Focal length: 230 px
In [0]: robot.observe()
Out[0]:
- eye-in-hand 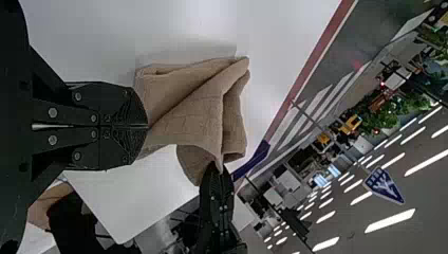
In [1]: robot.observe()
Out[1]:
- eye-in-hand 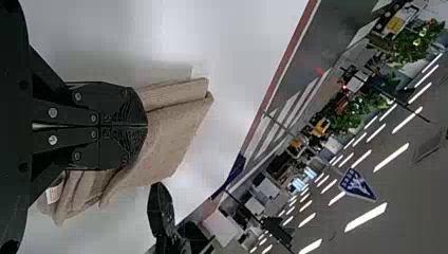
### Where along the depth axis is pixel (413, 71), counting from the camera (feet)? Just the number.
28.2

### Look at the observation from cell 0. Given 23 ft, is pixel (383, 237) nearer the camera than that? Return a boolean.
true

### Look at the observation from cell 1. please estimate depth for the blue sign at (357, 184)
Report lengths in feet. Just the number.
9.9

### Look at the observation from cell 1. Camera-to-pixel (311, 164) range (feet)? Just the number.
30.4

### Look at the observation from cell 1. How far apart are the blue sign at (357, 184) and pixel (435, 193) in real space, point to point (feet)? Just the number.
5.0

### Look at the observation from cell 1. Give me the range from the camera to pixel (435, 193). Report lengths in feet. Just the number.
11.3

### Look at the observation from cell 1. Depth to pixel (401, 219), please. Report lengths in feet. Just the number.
12.2

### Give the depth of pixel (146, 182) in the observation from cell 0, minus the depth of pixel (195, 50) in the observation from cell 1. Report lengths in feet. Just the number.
0.8

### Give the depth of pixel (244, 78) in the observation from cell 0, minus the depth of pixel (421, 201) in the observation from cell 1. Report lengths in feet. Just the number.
-10.5

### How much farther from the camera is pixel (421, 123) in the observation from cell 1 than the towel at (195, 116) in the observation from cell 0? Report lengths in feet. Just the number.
18.1

